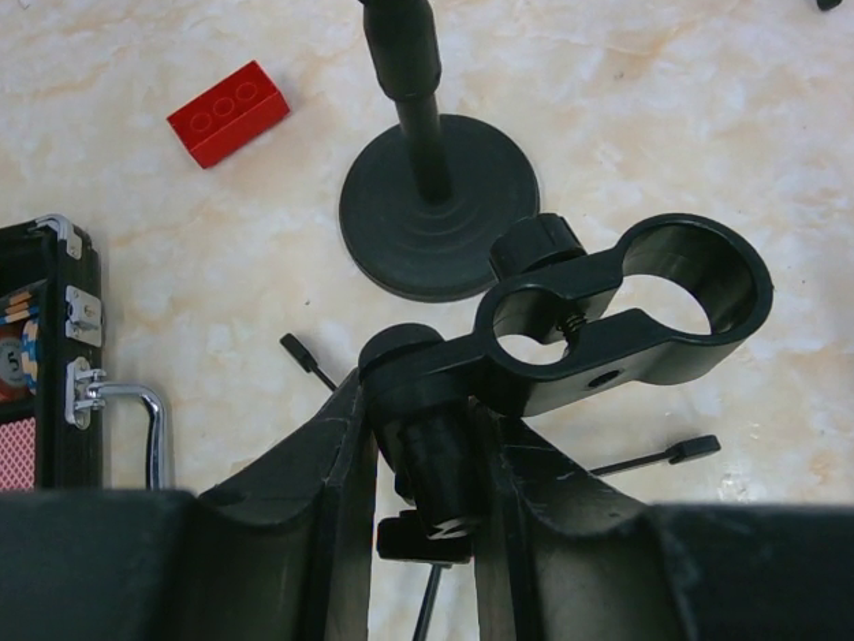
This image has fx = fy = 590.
the small red block offset from the gripper tips along pointing direction: 9.3 inches
the small red block left/right of gripper: Left
